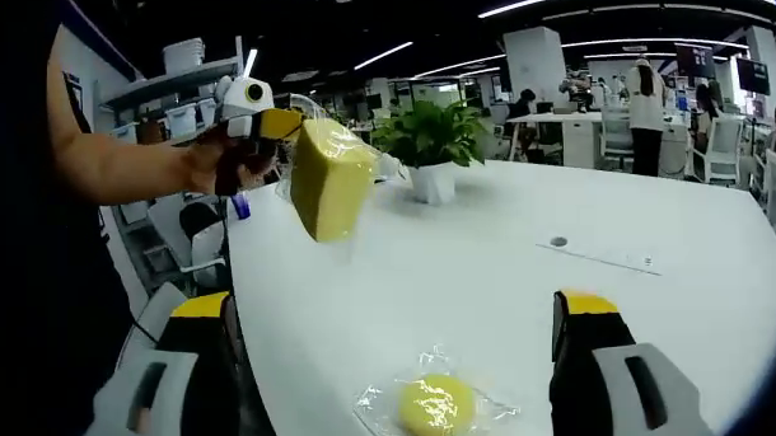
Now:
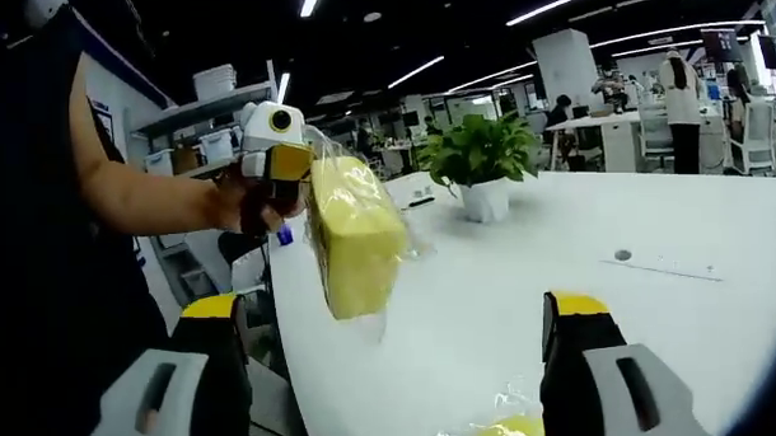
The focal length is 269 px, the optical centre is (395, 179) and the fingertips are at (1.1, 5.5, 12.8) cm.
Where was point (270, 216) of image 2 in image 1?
[244, 174]
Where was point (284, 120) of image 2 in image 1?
[257, 92]
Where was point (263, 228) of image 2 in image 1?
[236, 185]
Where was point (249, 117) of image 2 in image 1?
[227, 88]
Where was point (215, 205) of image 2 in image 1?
[190, 169]
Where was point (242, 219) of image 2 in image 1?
[217, 177]
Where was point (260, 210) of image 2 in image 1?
[236, 168]
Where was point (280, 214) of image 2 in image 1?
[252, 172]
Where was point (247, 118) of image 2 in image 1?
[225, 89]
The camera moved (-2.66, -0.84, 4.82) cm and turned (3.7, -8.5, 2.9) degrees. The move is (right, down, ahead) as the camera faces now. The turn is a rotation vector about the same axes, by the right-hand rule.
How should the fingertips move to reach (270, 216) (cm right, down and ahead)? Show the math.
Same point in image 1: (244, 174)
Lens distortion: too large to triangulate
Estimated depth ≈ 25.9 cm
Right of the camera ≈ -13.1 cm
Down from the camera ≈ 3.9 cm
Offset = (right, down, depth) − fingertips = (-13.1, 3.9, 25.9) − (1.1, 5.5, 12.8) = (-14.2, -1.6, 13.1) cm
Between the fingers? no
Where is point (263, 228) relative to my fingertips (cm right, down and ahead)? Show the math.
Same point in image 1: (236, 185)
Lens distortion: too large to triangulate
Estimated depth ≈ 27.0 cm
Right of the camera ≈ -14.5 cm
Down from the camera ≈ 5.4 cm
Offset = (right, down, depth) − fingertips = (-14.5, 5.4, 27.0) − (1.1, 5.5, 12.8) = (-15.6, -0.1, 14.2) cm
Between the fingers? no
